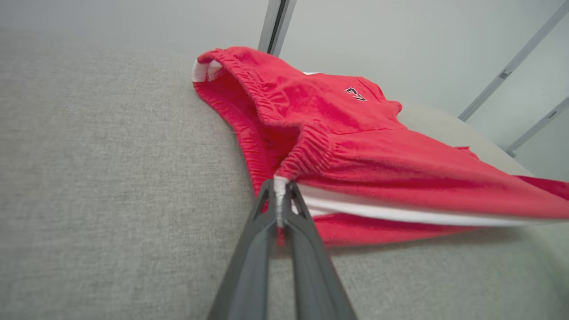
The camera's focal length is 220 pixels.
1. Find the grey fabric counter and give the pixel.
[110, 177]
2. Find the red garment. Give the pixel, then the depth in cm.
[355, 146], 12.8 centimetres
